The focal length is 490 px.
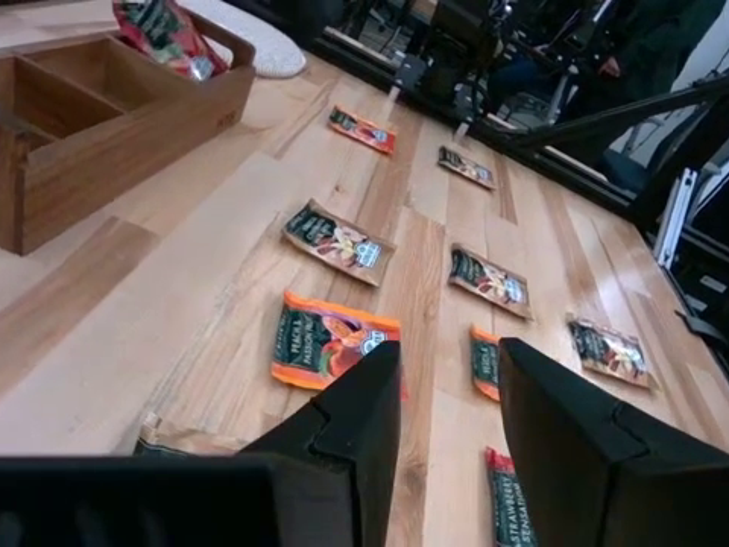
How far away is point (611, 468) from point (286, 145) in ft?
1.394

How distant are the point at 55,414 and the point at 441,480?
0.169 meters

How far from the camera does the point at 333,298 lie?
12.33 inches

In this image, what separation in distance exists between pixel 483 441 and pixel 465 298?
0.129 metres

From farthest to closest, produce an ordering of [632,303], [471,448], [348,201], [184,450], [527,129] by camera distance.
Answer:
1. [527,129]
2. [632,303]
3. [348,201]
4. [471,448]
5. [184,450]

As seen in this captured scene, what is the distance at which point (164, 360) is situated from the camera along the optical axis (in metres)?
0.232

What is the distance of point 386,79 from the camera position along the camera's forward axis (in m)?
0.692

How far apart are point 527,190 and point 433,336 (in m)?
0.392

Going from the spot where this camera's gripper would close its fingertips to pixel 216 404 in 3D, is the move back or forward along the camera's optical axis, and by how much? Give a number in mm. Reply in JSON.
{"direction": "forward", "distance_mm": 118}

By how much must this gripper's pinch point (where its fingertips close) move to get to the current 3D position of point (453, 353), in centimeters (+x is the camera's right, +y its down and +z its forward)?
(3.9, 3.2, 21.1)

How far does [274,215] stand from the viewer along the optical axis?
1.166ft

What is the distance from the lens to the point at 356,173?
46.0 centimetres

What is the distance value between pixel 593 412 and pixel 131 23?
400 mm

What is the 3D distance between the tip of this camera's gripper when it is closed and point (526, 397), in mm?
26

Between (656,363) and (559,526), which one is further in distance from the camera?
(656,363)

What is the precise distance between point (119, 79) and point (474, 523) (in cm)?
35.7

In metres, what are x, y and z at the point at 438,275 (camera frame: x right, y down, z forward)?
(0.059, 0.002, 0.384)

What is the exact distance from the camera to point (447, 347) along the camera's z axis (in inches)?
12.67

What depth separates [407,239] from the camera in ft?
1.336

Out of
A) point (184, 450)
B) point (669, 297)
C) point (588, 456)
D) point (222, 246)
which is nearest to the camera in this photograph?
point (588, 456)

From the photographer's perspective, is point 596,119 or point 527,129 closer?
point 596,119

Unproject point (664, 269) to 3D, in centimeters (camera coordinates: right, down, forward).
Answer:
(40.5, -0.5, 62.9)

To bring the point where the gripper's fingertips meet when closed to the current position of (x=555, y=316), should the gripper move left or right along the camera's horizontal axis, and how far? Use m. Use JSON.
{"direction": "right", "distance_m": 0.145}

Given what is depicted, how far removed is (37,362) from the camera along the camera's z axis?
0.686 feet

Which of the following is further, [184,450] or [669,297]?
[669,297]

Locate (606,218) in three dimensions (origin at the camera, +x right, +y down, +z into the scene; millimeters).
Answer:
(362, -83, 706)

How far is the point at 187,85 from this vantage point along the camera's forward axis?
34.8cm
